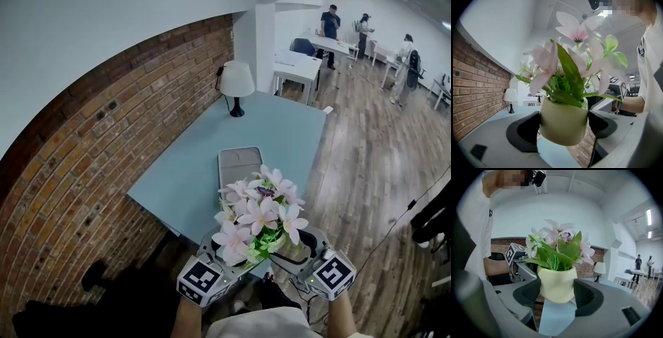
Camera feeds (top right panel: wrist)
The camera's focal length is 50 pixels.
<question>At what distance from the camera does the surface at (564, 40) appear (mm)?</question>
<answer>1574 mm</answer>
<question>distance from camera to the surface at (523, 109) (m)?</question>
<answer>0.837 m</answer>
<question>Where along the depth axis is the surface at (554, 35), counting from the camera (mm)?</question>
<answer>1455 mm</answer>
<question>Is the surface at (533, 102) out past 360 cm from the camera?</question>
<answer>no</answer>
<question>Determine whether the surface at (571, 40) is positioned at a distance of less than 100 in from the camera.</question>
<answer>yes</answer>
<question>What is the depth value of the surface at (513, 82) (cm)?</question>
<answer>101.0 cm</answer>
